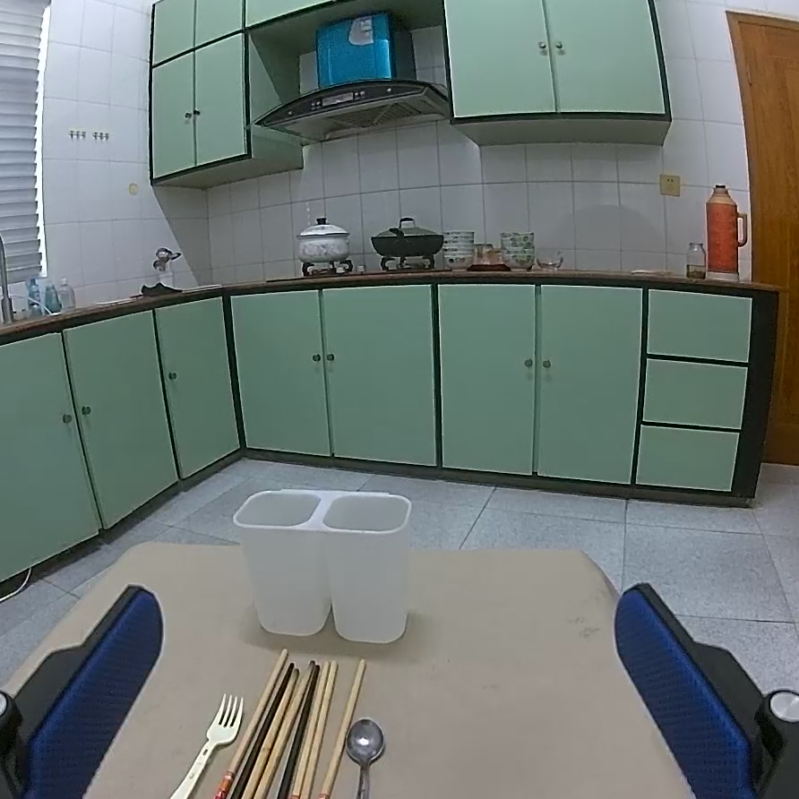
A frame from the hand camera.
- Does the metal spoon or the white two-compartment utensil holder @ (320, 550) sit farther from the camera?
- the white two-compartment utensil holder
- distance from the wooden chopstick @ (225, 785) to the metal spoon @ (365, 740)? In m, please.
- around 0.110 metres
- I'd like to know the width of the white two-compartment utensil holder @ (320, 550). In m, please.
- around 0.142 metres
